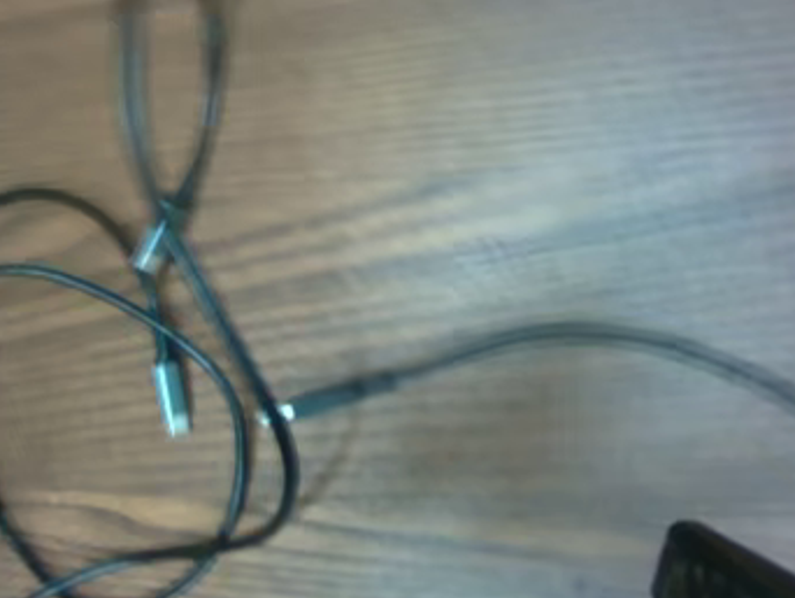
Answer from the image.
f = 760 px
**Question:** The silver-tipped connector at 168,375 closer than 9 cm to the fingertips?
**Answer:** no

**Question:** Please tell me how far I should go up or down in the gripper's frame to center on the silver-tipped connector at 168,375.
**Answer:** 8.8 cm down

